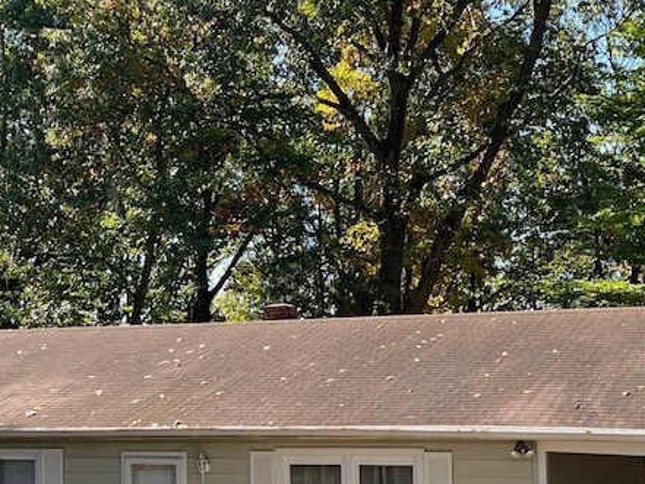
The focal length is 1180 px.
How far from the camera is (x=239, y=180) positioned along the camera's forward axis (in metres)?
27.9

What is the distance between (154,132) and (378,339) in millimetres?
11675

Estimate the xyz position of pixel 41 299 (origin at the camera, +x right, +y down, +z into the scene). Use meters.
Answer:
(-6.78, 1.40, 28.77)

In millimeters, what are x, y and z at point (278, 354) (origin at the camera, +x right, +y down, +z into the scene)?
(-613, 1583, 16505)

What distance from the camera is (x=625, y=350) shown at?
14201 millimetres

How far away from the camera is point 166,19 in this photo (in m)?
25.4

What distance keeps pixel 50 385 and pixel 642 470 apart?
8321 millimetres

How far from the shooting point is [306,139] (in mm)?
27641

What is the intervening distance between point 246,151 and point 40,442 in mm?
12864

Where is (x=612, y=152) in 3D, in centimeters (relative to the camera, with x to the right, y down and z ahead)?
(654, -200, 2665)

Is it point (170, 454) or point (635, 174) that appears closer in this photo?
point (170, 454)

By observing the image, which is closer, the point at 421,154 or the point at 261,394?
the point at 261,394

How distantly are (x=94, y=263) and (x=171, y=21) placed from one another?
713 centimetres

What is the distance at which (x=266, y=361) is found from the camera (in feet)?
53.3

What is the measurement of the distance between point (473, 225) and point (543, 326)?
12.2 meters

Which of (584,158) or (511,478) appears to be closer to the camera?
(511,478)

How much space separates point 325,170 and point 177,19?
5524mm

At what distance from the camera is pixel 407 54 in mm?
27069

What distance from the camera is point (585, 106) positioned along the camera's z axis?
85.7 ft

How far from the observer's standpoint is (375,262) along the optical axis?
1101 inches

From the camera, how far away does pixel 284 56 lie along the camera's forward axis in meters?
27.7
